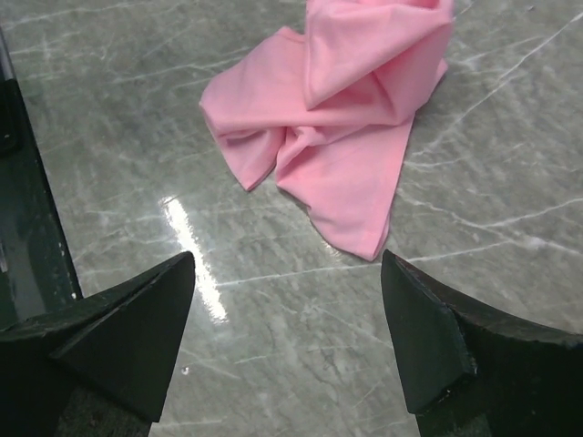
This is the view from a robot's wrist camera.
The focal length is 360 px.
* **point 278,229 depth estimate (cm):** 37.9
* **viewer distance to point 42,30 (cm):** 50.8
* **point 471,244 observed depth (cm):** 35.4
